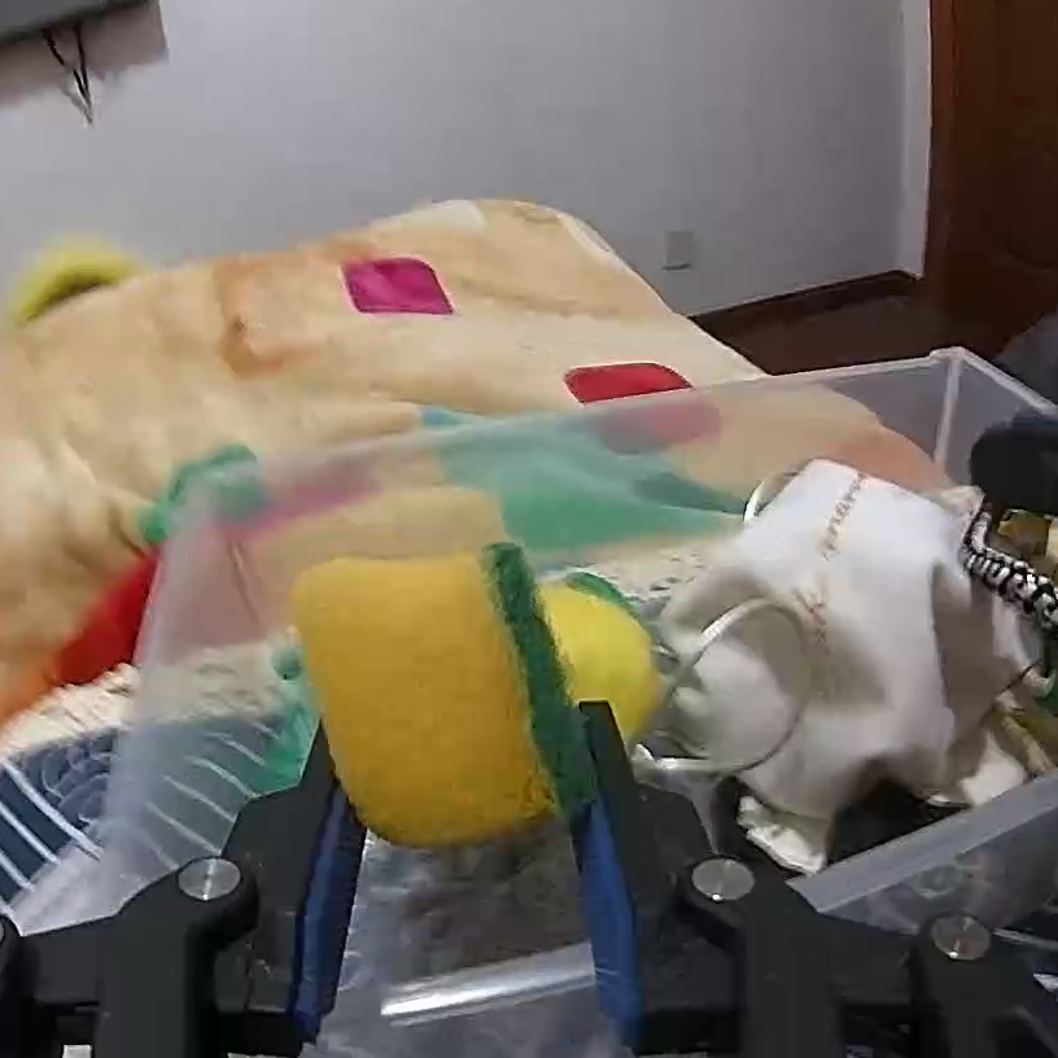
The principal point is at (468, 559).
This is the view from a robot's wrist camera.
xyz of the sponge relative to the camera, in centimeters, axes x right, y forward, z up.
=> -0.6, 10.1, -2.1
